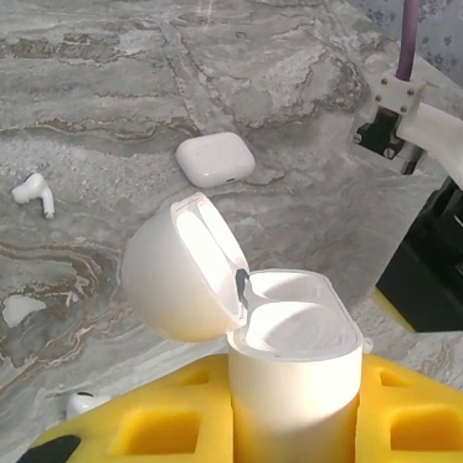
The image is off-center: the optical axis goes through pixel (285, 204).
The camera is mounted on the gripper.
Query: Estimate the offset from the camera to the white wireless earbud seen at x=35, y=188 in centimetres, expressed along x right, y down, z forward.
Result: (-16.3, -1.1, 31.7)
